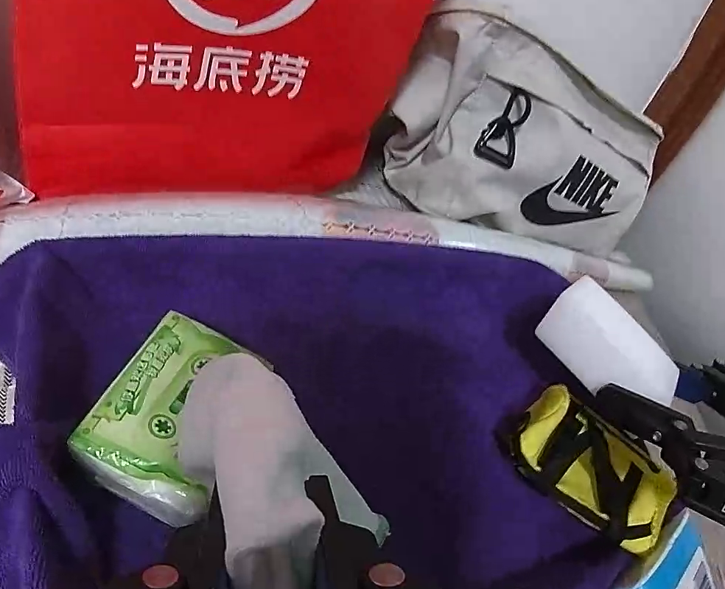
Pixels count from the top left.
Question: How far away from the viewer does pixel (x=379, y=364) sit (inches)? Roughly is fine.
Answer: Estimated at 9in.

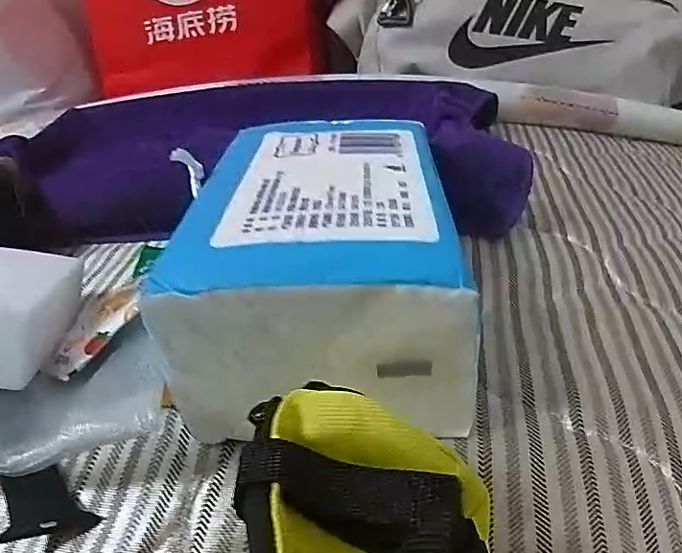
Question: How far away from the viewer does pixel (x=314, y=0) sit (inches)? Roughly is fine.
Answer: Estimated at 21in.

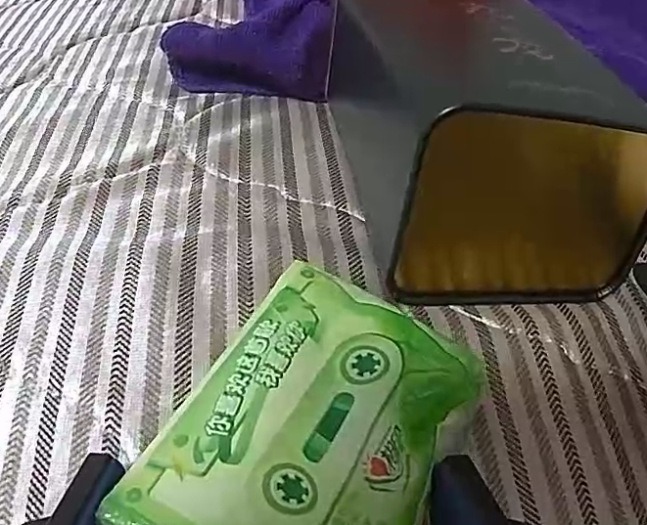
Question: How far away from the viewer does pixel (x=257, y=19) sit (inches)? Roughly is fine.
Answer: Estimated at 9in.

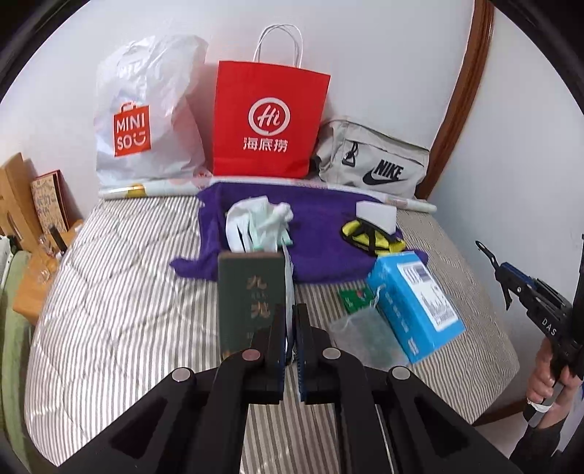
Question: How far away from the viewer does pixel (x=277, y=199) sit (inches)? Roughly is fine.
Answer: Estimated at 17in.

